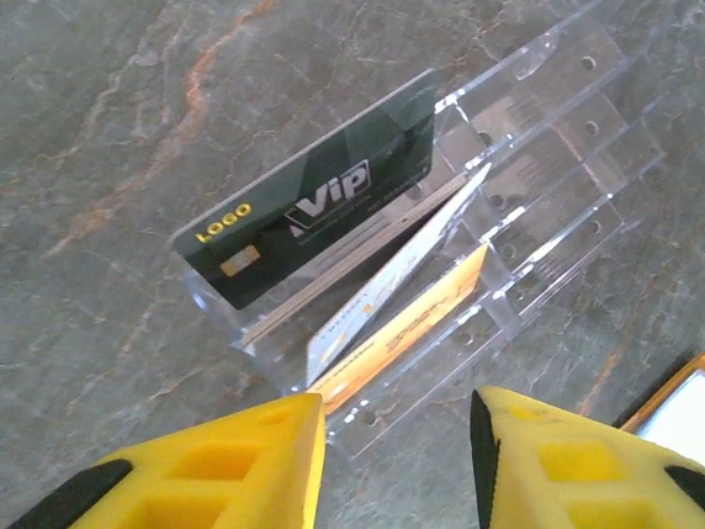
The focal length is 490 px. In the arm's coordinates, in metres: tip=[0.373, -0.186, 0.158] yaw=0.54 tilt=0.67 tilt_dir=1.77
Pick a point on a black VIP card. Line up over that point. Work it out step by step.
Black VIP card: at (259, 236)
Where the gripper would land: (341, 374)
Gap right in the picture ≈ -0.028 m
Gap up in the picture ≈ 0.041 m
Picture right, in the arm's axes = (cos(yaw), sin(yaw)) = (cos(0.54), sin(0.54)) = (0.858, 0.514)
Picture up, in the arm's axes = (-sin(yaw), cos(yaw)) = (-0.514, 0.858)
Move = gap right × picture right + gap up × picture up = -0.028 × (0.858, 0.514) + 0.041 × (-0.514, 0.858) = (-0.045, 0.021) m
Goal = tip + move = (0.373, -0.186) + (-0.045, 0.021) = (0.328, -0.165) m
Distance to move = √((-0.045)² + 0.021²) = 0.050 m
Lined up before the move (within 0.02 m)? 0.050 ≥ 0.02, so no
